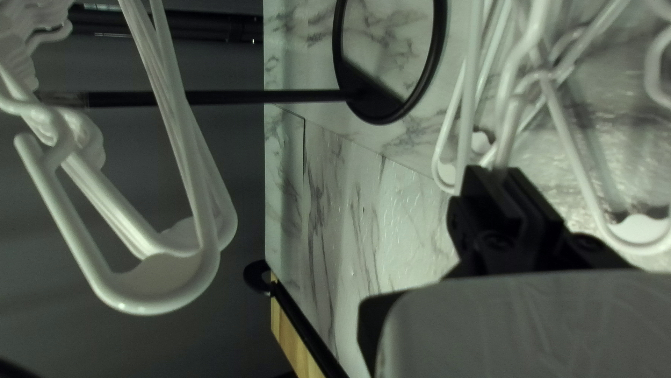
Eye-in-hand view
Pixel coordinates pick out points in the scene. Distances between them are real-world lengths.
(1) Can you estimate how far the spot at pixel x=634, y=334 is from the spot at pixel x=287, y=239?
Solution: The real-world distance between the spot at pixel x=287, y=239 and the spot at pixel x=634, y=334 is approximately 22.7 in.
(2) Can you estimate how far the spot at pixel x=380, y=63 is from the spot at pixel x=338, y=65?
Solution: The real-world distance between the spot at pixel x=338, y=65 and the spot at pixel x=380, y=63 is approximately 2.6 in.
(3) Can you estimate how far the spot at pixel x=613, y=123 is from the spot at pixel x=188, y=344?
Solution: The real-world distance between the spot at pixel x=188, y=344 and the spot at pixel x=613, y=123 is approximately 34.3 in.
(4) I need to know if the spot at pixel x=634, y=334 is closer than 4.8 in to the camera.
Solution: Yes
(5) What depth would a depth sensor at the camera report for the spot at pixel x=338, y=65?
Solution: The spot at pixel x=338, y=65 has a depth from the camera of 15.9 in.
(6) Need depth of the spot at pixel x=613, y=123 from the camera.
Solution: Along the camera's viewing axis, the spot at pixel x=613, y=123 is 7.5 in out.
